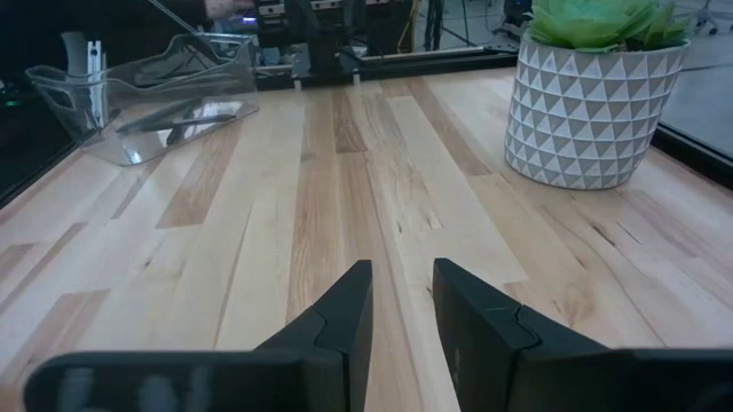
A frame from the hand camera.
(1) Distance from the jaw tips to the white patterned pot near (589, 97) along the approach axis? No need to be exact. Tell me briefly.
Solution: Around 22 cm forward.
(2) For a straight-on approach to the white patterned pot, what lateral and vertical repositioning does the gripper need first? No need to be exact. Tell me briefly.
Solution: Approximately 17 cm right and 3 cm up.
